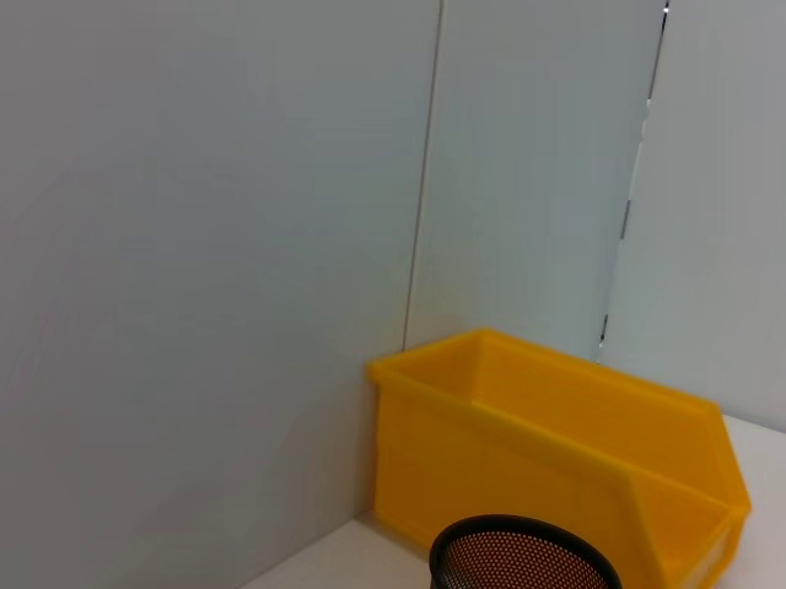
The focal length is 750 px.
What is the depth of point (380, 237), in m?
0.479
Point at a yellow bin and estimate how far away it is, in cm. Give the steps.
Location: (498, 423)
Opposite edges: (378, 422), (748, 498)
Span in the image = sqrt((748 - 378)^2 + (498 - 422)^2) = 378 px
True span: about 24.1 cm
Distance = focal length * true span / span in the image = 750 * 24.1 / 378 = 47.8 cm
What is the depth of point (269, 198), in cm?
39.4
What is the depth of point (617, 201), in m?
0.802
